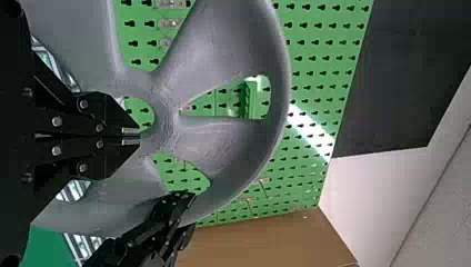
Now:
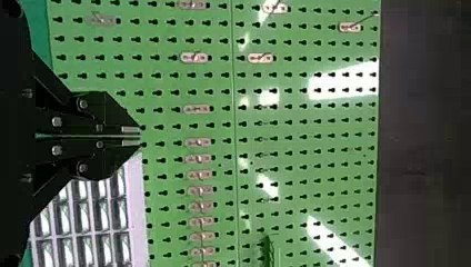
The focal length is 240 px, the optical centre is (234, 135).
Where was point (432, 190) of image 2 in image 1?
[416, 54]
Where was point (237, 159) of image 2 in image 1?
out of view
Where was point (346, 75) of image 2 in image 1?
out of view
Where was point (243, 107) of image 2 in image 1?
out of view
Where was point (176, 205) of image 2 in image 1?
[146, 39]
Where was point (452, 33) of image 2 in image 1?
out of view
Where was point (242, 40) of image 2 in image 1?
out of view
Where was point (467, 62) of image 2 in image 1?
out of view
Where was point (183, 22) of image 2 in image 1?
out of view
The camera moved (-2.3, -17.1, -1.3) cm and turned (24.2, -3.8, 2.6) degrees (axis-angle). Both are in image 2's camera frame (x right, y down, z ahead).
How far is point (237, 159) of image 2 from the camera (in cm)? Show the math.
Same point in image 1: out of view, so can't triangulate
Estimated depth ≈ 74.6 cm
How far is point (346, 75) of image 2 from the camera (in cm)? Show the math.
Same point in image 1: out of view, so can't triangulate
Estimated depth ≈ 79.2 cm
